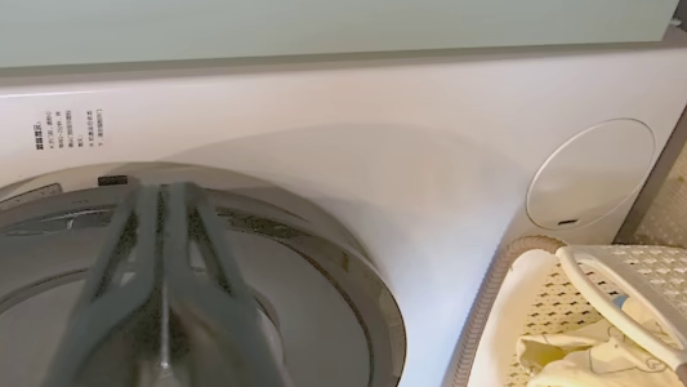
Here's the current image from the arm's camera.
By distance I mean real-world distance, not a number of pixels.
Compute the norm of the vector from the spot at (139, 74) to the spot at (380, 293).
Straight line: 261 millimeters.
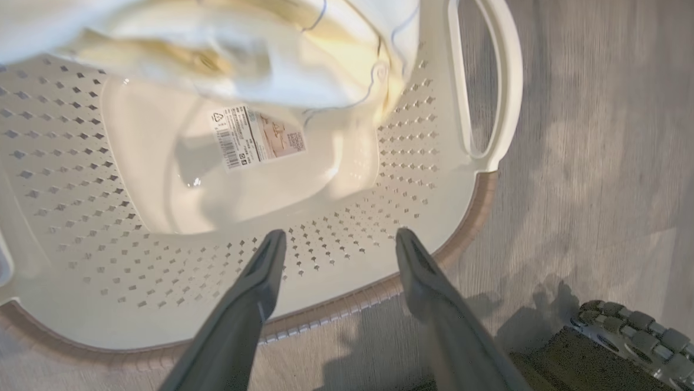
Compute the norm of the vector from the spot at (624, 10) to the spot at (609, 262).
Straight line: 396 millimeters.
